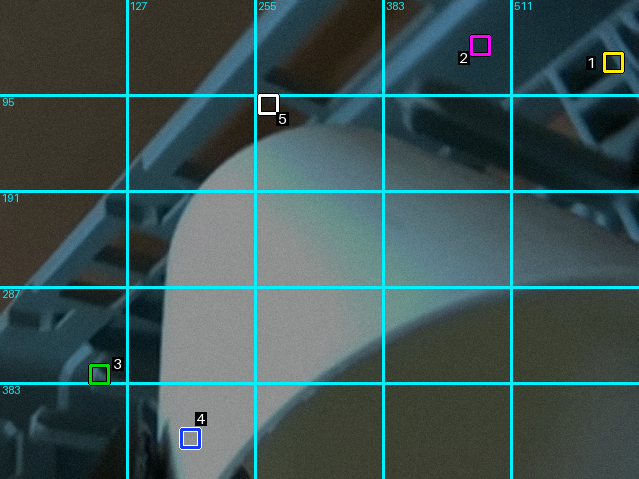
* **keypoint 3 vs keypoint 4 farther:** keypoint 3
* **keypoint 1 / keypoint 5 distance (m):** 0.103
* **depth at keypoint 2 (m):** 0.244
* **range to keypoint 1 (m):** 0.246
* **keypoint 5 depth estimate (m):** 0.267
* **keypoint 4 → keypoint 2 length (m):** 0.187
